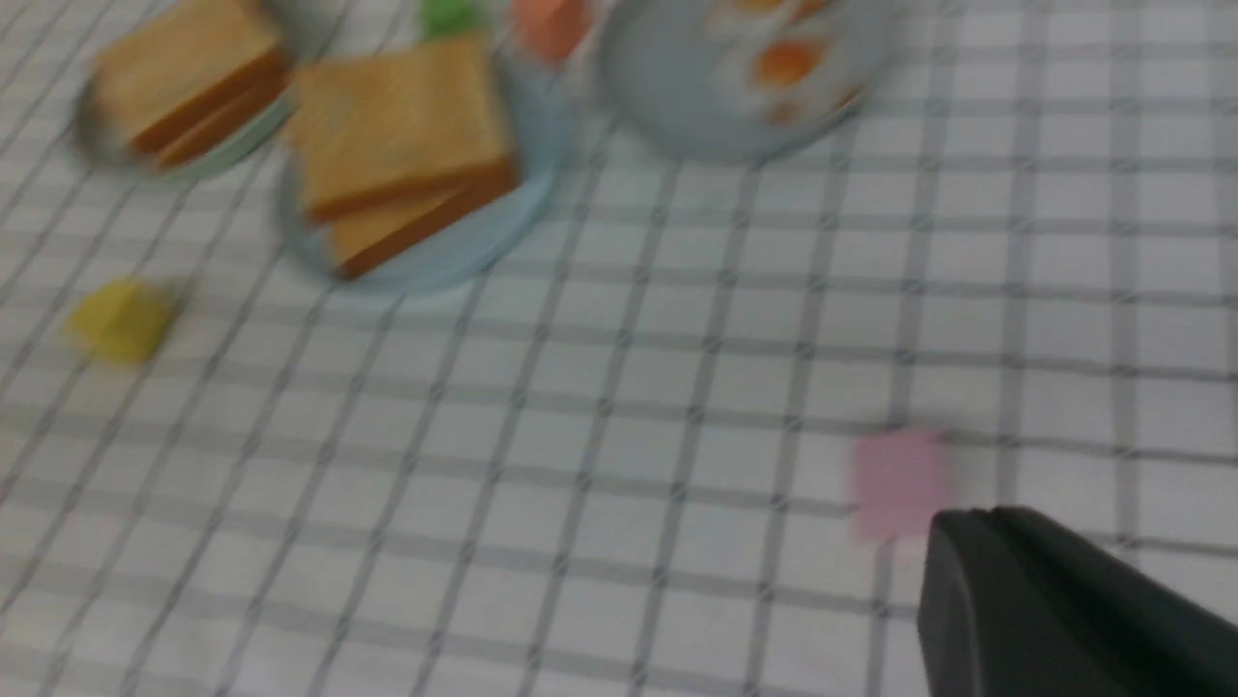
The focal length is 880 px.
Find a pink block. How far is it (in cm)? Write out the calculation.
Pixel: (897, 482)
Opposite edges: (898, 429), (908, 539)
Span in pixels = sqrt((908 - 898)**2 + (539 - 429)**2) = 110 px
Physical span ~ 4.9 cm
Distance = focal length * physical span / span in pixels = 880 * 4.9 / 110 = 39.2 cm
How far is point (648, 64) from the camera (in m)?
0.566
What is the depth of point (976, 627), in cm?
8.7
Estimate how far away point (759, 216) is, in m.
0.491
